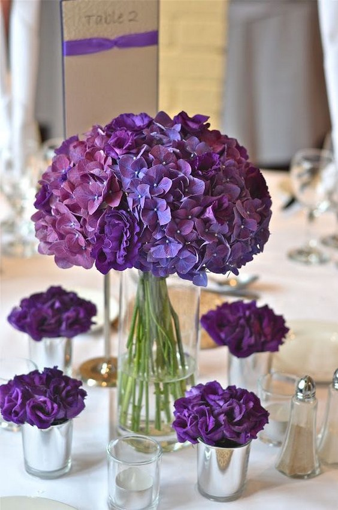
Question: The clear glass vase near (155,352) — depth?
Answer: 1.25 m

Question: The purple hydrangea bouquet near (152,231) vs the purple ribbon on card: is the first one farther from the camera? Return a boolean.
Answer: false

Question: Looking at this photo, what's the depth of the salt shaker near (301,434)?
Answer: 1.22 m

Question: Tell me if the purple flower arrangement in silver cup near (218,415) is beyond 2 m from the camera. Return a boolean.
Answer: false

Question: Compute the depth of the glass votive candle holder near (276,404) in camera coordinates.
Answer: 1.28 m

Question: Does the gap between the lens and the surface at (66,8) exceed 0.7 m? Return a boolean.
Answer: true

